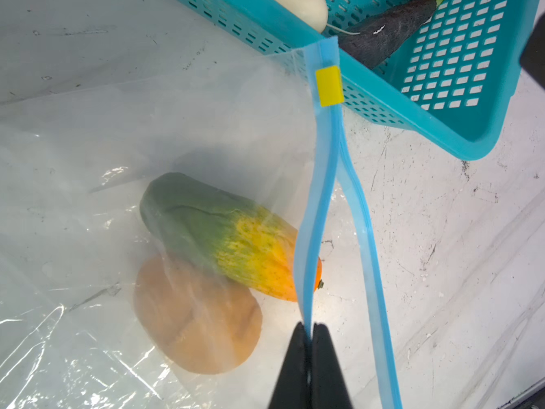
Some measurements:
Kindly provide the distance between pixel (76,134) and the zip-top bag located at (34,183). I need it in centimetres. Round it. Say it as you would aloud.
four centimetres
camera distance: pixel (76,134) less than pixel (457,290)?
yes
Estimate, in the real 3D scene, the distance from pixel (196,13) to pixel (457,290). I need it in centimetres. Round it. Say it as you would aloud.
thirty-nine centimetres
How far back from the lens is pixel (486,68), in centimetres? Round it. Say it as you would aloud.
nineteen centimetres
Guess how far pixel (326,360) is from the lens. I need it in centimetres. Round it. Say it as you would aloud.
eight centimetres
